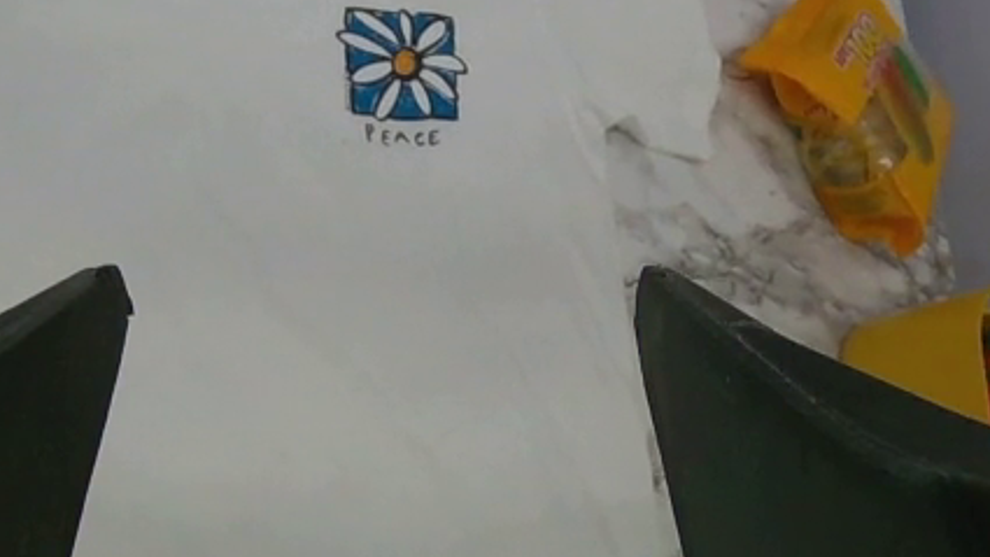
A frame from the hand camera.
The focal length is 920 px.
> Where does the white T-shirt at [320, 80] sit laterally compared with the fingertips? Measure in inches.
The arm's lateral step to align the jaws with the white T-shirt at [320, 80] is 1.9 inches left.
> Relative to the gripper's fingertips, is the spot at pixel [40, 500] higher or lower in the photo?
In the photo, the spot at pixel [40, 500] appears lower than the gripper's fingertips.
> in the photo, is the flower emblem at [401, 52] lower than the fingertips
No.
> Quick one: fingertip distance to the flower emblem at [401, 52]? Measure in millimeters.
The flower emblem at [401, 52] lies roughly 418 millimeters from the fingertips.
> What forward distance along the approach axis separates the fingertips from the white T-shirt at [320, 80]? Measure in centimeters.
Moving straight along its axis, the tool tip reaches the level of the white T-shirt at [320, 80] after 29.9 centimeters.
